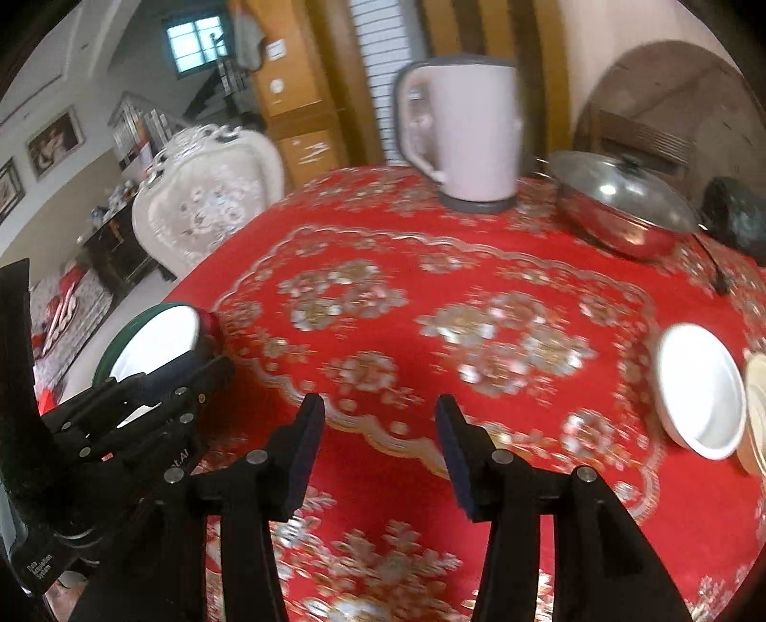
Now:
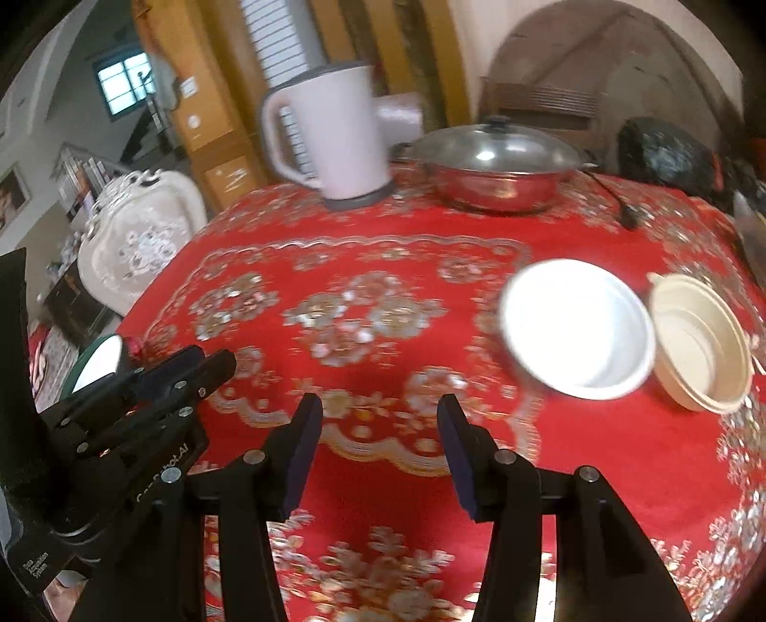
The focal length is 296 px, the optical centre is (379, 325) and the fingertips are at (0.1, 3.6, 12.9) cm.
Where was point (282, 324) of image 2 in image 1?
[417, 332]
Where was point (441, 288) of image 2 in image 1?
[586, 327]
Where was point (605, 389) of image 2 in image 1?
[712, 450]
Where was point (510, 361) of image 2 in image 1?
[645, 413]
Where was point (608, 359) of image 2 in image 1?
[707, 422]
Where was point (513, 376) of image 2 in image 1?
[647, 428]
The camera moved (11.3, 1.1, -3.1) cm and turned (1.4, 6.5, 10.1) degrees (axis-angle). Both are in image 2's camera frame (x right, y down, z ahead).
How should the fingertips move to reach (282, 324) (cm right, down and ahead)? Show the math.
Match in image 1: (417, 332)
Lens distortion: small
With the camera's turn undone = (417, 332) rotated by (-1.4, -6.5, -10.1) degrees = (385, 335)
Parallax in x = 385 - 282 = 103 px
Pixels from centre = 385 - 379 = 6 px
Depth = (focal length × move right - pixels from centre × move ahead) / parallax = (296 × 11.3 - 6 × (-3.1)) / 103 = (3344.8 - (-18.6)) / 103 = 3363.4 / 103 = 32.7 cm
Right of the camera ≈ -11.1 cm
Down from the camera ≈ -0.1 cm
From the fingertips = (right, down, depth) - fingertips = (-11.1, -0.1, 32.7) - (0.1, 3.6, 12.9) = (-11.2, -3.7, 19.8) cm
Would closing now pinch that exact spot? no
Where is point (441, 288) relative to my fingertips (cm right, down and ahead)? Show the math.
Match in image 1: (586, 327)
Lens distortion: too large to triangulate
Depth by eye ≈ 29.7 cm
Right of the camera = (x - centre x) × depth / focal length = (441 - 379) × 29.7 / 296 = 6.2 cm
Down from the camera = (y - centre y) × depth / focal length = (288 - 325) × 29.7 / 296 = -3.7 cm
From the fingertips = (right, down, depth) - fingertips = (6.2, -3.7, 29.7) - (0.1, 3.6, 12.9) = (6.1, -7.3, 16.8) cm
Would closing now pinch that exact spot? no
